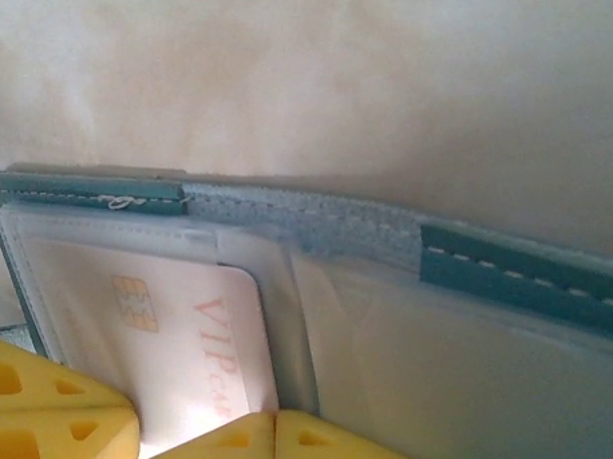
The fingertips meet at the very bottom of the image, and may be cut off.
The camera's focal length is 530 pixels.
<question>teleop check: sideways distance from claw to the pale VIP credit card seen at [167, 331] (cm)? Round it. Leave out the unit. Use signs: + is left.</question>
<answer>2</answer>
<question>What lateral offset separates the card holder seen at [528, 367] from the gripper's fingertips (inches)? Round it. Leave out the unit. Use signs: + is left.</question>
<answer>-1</answer>
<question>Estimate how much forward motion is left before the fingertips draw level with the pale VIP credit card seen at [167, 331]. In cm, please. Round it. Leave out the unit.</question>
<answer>1</answer>
